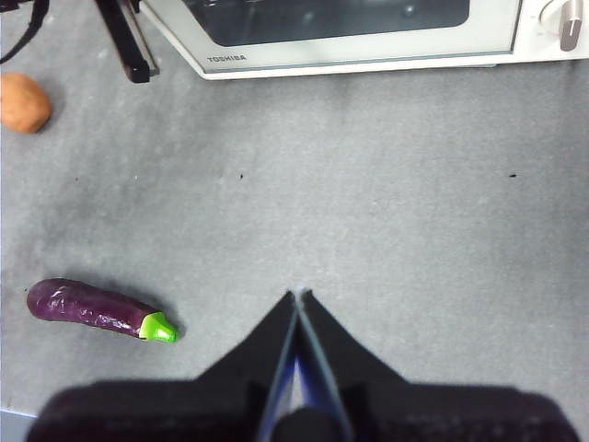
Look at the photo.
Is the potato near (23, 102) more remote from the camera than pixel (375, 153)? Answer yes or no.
yes
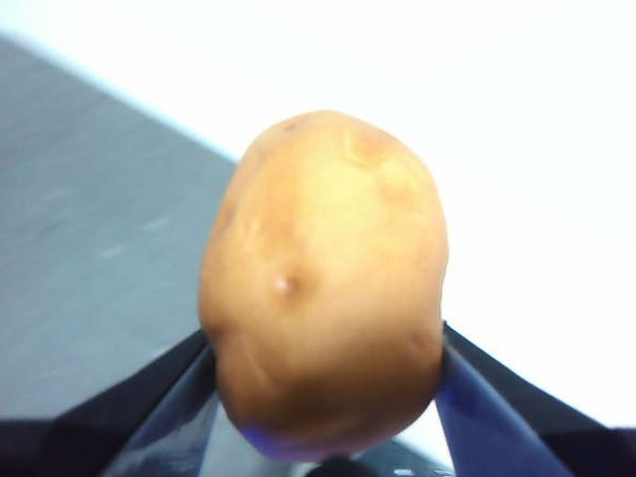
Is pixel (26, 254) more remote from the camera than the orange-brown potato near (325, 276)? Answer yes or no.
yes
